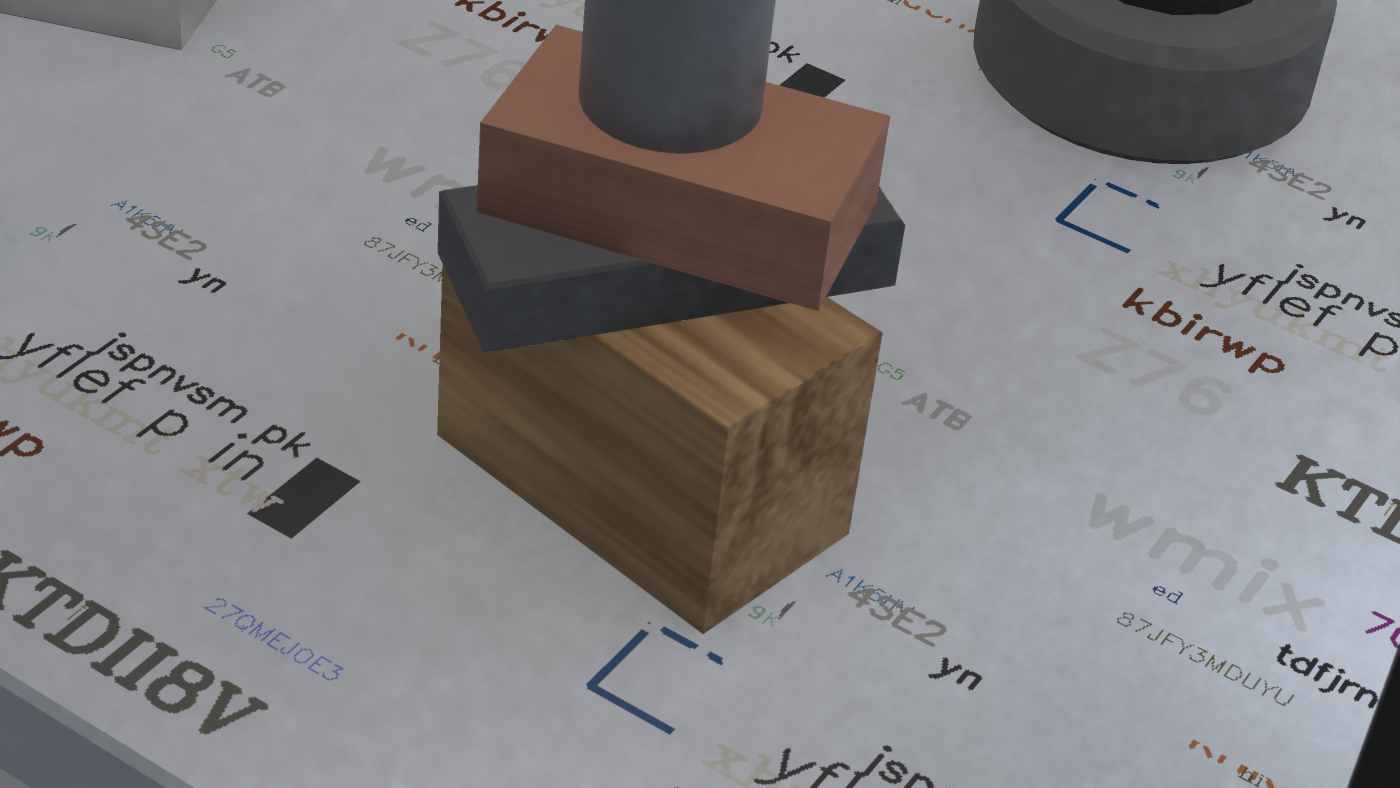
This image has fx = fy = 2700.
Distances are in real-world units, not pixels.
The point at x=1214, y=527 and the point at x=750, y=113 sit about 5.8 inches from each other.
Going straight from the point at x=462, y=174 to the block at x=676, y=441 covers 6.2 inches.
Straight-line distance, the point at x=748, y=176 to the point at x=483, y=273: 2.1 inches.
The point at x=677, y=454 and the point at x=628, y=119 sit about 2.6 inches from each other.
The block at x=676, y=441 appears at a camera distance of 20.6 inches.
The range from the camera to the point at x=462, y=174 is 25.9 inches.
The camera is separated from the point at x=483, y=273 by 20.1 inches.
